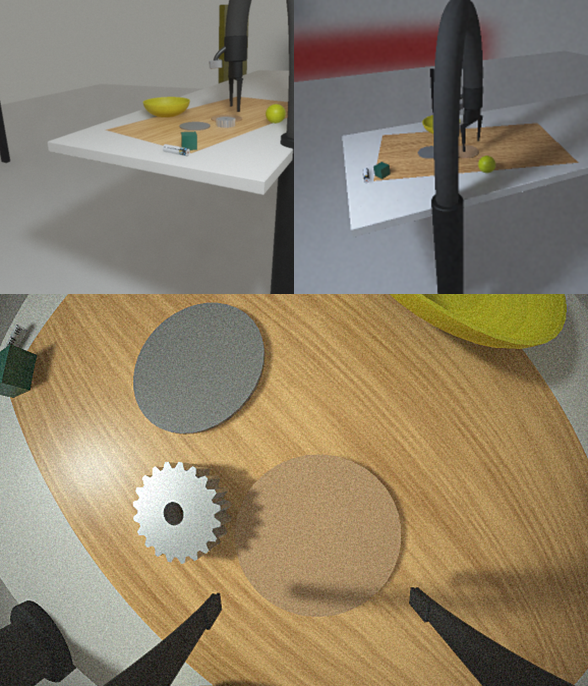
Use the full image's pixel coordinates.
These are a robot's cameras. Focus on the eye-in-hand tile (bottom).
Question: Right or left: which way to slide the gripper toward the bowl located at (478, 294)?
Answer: right

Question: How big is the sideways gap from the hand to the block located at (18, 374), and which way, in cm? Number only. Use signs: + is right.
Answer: -26.4

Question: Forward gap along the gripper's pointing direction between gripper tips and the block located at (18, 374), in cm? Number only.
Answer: 2.1

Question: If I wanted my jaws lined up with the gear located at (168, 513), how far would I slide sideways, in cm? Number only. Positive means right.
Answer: -8.3

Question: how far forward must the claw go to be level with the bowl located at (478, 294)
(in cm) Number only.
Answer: 2.4

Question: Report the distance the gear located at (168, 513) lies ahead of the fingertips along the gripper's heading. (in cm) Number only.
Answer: 1.9

